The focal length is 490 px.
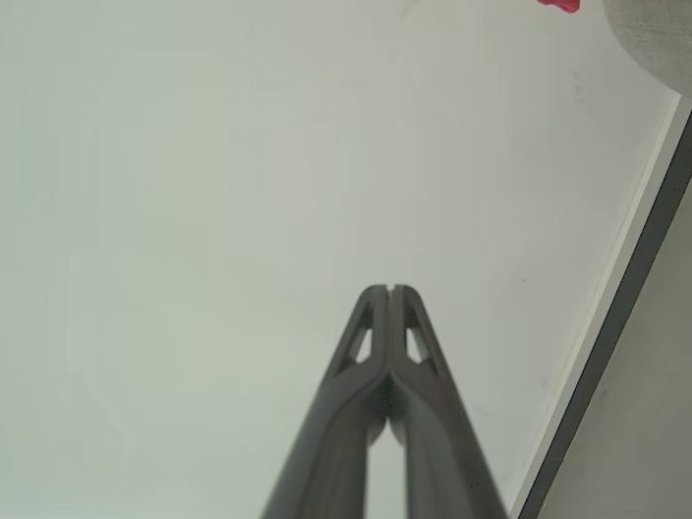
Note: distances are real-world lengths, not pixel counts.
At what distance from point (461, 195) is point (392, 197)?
0.10 meters

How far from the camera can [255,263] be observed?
0.71 meters

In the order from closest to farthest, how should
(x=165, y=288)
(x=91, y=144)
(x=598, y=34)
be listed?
(x=598, y=34), (x=91, y=144), (x=165, y=288)

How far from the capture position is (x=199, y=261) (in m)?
0.71

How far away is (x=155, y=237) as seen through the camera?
69.5cm

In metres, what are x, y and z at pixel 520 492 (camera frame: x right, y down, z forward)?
(0.345, 0.466, 0.908)

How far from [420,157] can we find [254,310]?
338 mm

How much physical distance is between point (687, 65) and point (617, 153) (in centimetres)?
39.2

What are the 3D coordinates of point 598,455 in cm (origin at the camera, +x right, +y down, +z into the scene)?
(43.6, 34.2, 78.0)

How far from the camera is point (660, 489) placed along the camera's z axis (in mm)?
631

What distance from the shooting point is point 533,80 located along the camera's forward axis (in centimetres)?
58.3

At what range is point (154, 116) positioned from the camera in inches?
24.41

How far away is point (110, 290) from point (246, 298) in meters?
0.20

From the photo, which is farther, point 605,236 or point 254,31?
point 605,236

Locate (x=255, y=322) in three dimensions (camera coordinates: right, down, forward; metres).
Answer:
(-0.141, 0.098, 0.756)

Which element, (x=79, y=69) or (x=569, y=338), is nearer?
(x=79, y=69)

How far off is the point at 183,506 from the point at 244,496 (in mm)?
123

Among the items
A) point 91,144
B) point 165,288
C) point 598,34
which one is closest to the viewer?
point 598,34

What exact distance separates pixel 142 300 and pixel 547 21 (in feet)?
2.20

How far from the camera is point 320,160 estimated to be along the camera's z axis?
63.8cm

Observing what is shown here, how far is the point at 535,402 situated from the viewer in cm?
82.0

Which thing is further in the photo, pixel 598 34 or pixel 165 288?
pixel 165 288

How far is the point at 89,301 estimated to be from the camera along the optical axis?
0.74 meters
